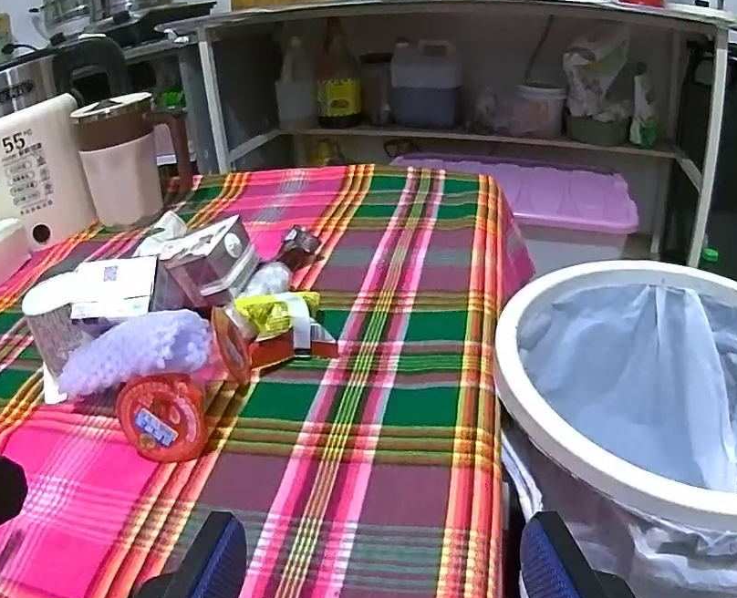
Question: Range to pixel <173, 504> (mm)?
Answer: Approximately 234 mm

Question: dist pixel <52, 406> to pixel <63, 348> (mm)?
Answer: Approximately 38 mm

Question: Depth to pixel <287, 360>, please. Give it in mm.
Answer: Approximately 329 mm

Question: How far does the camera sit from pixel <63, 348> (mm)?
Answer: Approximately 307 mm

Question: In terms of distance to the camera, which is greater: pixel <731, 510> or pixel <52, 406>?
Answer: Pixel <52, 406>

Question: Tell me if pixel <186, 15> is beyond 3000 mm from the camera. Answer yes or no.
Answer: No

